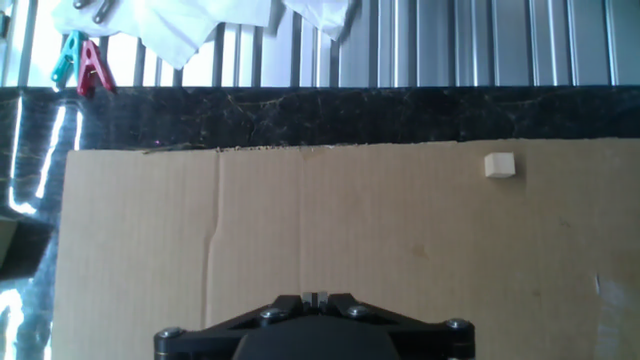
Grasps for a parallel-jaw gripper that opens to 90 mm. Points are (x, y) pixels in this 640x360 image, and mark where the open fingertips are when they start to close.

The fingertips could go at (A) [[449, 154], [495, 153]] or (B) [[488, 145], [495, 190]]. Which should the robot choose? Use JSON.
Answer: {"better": "B", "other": "finger_hits_object"}

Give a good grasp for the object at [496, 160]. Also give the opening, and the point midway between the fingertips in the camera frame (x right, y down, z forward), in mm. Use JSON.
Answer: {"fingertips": [[472, 166], [518, 169]], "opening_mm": 43, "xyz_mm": [164, -8, 431]}

